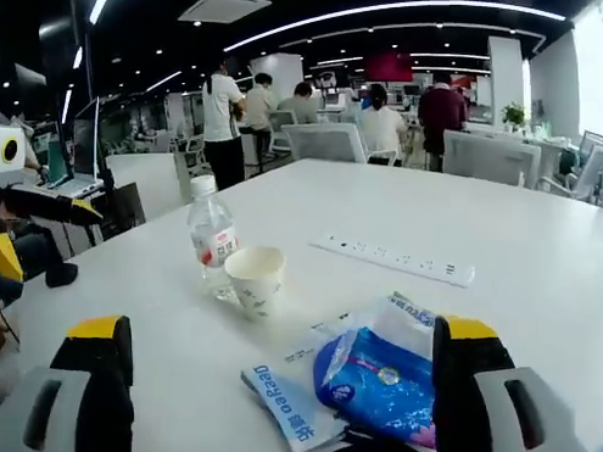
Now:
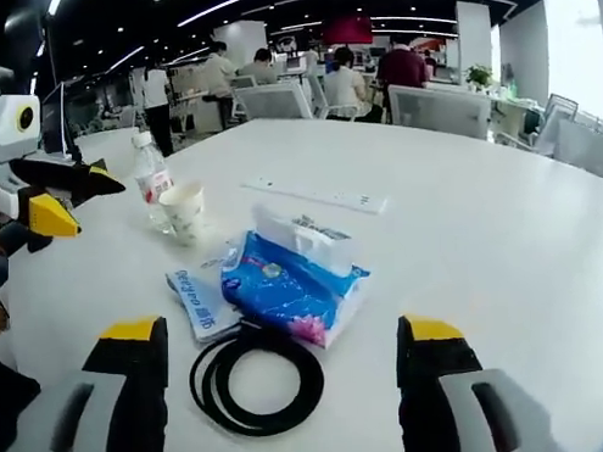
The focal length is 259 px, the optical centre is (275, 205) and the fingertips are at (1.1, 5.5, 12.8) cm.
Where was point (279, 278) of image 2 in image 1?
[399, 385]
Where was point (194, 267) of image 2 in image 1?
[275, 359]
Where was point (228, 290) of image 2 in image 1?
[335, 400]
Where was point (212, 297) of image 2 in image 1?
[305, 401]
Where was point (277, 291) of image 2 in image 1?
[398, 402]
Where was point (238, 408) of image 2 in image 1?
out of view
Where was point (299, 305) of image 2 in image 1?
[422, 414]
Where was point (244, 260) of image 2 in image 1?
[351, 361]
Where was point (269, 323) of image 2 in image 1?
[386, 434]
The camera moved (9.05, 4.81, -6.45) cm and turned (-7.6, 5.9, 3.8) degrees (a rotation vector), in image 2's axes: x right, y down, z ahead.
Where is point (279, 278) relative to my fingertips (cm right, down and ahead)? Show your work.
Same point in image 1: (399, 385)
Lens distortion: too large to triangulate
Depth ≈ 24.7 cm
Right of the camera ≈ 0.4 cm
Down from the camera ≈ 7.2 cm
From the fingertips = (right, down, depth) − fingertips = (0.4, 7.2, 24.7) − (1.1, 5.5, 12.8) = (-0.7, 1.7, 11.9) cm
Between the fingers? no
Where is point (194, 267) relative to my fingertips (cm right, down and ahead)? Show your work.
Same point in image 1: (275, 359)
Lens distortion: too large to triangulate
Depth ≈ 31.8 cm
Right of the camera ≈ -10.6 cm
Down from the camera ≈ 8.1 cm
From the fingertips = (right, down, depth) − fingertips = (-10.6, 8.1, 31.8) − (1.1, 5.5, 12.8) = (-11.7, 2.6, 19.0) cm
Between the fingers? no
